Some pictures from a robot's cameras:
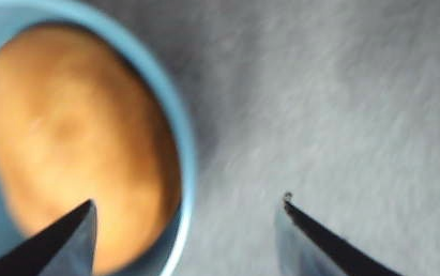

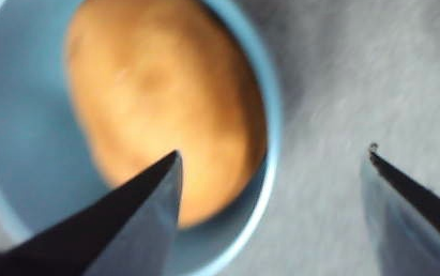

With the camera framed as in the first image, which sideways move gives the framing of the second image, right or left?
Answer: left
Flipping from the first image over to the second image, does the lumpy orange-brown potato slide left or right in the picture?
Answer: right
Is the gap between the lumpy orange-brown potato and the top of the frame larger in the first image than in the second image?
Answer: yes
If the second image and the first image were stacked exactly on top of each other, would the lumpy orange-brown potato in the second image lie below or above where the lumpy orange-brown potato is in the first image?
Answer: above
